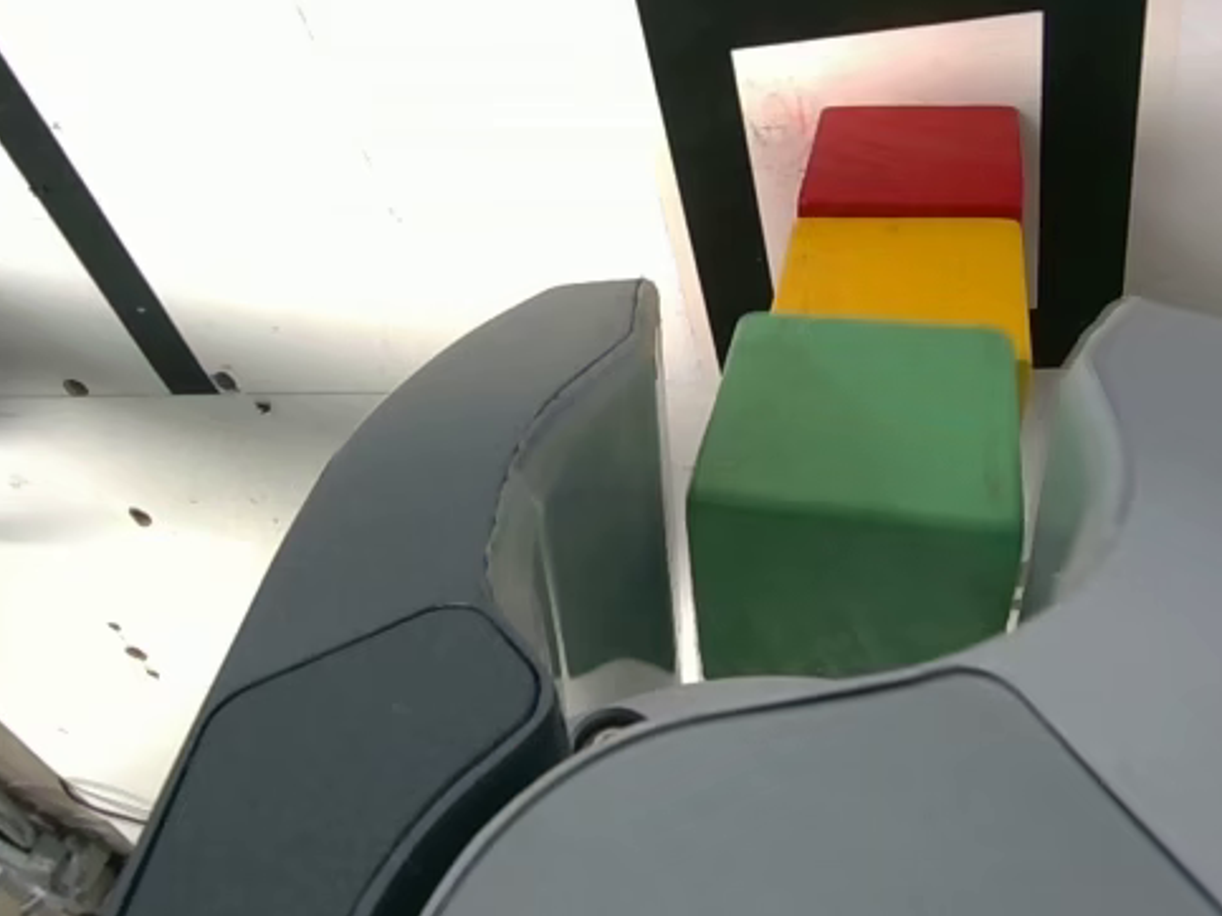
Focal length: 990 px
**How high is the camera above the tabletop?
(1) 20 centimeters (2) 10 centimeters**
(1) 20 centimeters

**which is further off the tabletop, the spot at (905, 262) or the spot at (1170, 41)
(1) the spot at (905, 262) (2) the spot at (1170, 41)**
(1) the spot at (905, 262)

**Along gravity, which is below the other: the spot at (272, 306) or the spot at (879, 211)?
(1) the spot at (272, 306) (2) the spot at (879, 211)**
(1) the spot at (272, 306)

